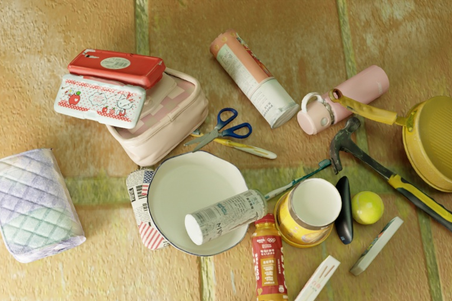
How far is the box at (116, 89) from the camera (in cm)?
103.4
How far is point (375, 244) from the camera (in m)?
1.029
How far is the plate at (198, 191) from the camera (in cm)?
101.5
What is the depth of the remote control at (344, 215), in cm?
105.4
